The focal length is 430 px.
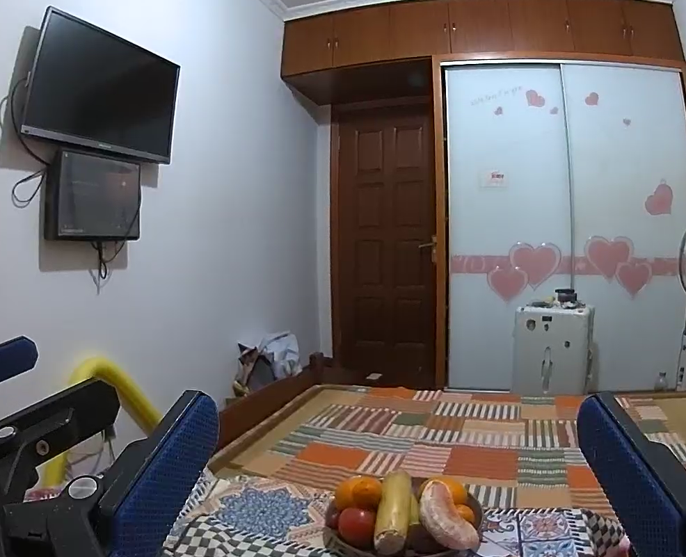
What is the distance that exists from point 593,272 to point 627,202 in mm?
448

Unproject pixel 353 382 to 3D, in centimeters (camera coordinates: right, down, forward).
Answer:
(6.8, 72.4, 296.4)

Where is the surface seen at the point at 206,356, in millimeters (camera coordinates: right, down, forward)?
(-670, 374, 2004)

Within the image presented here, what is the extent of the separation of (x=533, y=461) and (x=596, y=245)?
1.534 m

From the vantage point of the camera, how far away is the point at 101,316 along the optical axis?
4.647 ft

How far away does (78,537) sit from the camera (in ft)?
0.186

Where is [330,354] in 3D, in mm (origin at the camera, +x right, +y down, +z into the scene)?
(-99, 589, 3303)

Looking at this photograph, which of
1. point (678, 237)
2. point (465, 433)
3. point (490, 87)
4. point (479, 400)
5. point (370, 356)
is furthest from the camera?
point (370, 356)

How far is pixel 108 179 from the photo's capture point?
52.98 inches

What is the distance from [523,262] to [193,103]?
1.891m

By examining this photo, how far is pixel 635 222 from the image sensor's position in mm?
1926

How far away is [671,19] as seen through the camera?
1688 millimetres

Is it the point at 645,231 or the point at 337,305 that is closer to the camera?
the point at 645,231

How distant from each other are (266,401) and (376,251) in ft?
6.309

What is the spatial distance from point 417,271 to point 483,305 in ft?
2.542

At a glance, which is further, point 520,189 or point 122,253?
point 520,189

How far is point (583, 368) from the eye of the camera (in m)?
1.729

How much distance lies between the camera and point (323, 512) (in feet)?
1.736

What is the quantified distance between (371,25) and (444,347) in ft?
6.664

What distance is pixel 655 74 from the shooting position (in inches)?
70.69

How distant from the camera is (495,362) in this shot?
2.268 meters

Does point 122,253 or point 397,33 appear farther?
point 397,33

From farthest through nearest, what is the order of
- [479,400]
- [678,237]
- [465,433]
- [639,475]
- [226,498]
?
[678,237]
[479,400]
[465,433]
[226,498]
[639,475]
